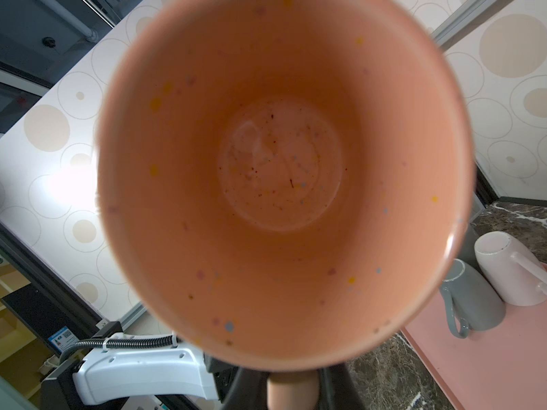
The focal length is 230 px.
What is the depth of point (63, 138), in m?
0.566
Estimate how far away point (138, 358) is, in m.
0.280
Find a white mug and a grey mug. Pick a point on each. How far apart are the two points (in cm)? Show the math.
White mug: at (510, 273), depth ≈ 37.5 cm
Grey mug: at (470, 301), depth ≈ 39.5 cm
Difference in the image plane ≈ 7.1 cm
Depth difference = 39.5 - 37.5 = 2.0 cm
Total distance = sqrt(difference in the image plane^2 + depth difference^2) = sqrt(7.1^2 + 2.0^2) = 7.4 cm
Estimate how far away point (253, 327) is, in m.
0.066
